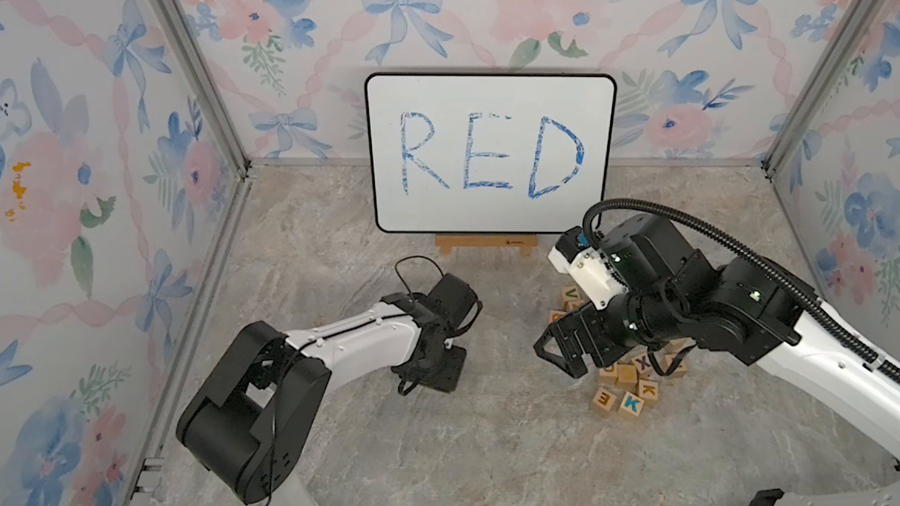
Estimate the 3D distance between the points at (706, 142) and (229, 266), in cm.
103.4
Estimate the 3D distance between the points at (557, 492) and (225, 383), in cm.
53.9
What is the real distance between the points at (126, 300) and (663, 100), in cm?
104.5
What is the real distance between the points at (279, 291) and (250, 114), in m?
0.398
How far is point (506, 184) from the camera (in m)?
1.010
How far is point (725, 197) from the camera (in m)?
1.181
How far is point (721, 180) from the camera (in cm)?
121.2
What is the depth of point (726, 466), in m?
0.841
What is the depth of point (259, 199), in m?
1.178
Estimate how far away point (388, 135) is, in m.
0.964
